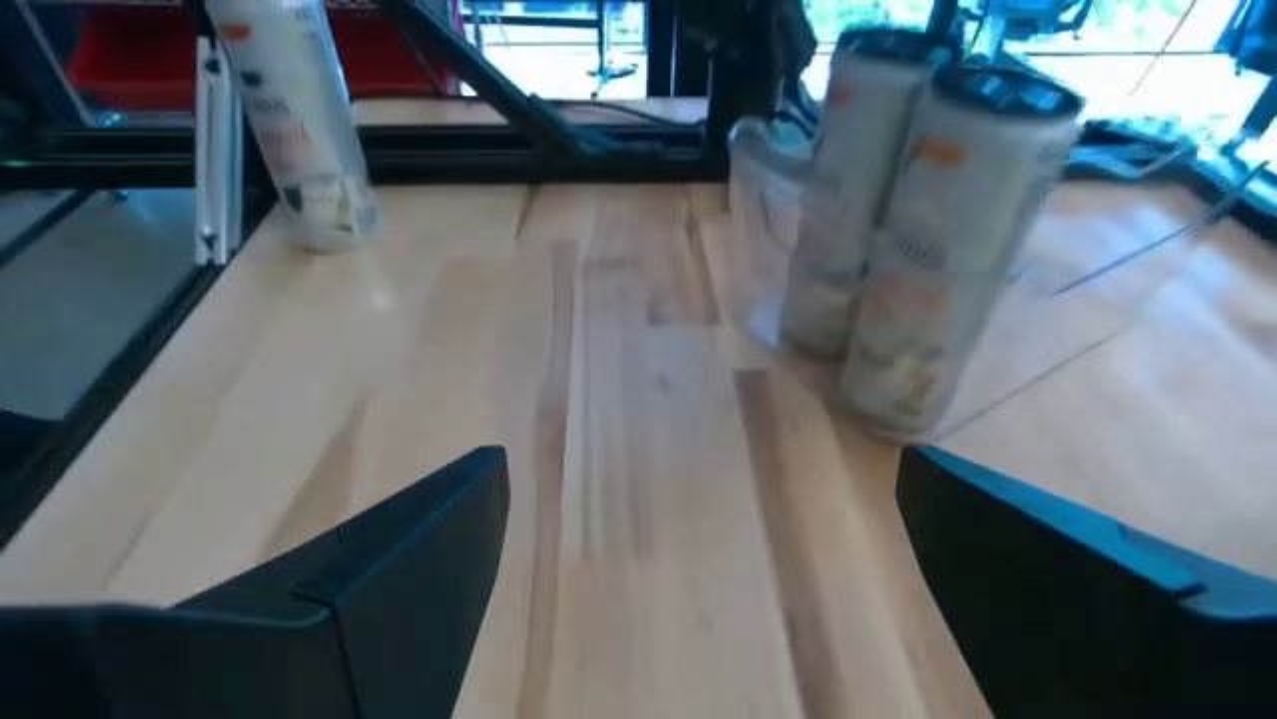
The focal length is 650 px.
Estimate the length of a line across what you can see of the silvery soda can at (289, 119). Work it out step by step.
Physical span ~ 5.8 cm
Edge pixels: (253, 134), (345, 99)
Span in the image = sqrt((345 - 253)**2 + (134 - 99)**2) = 98 px
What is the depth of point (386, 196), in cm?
49.2
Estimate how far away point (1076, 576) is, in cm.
6.8
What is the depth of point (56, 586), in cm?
25.1
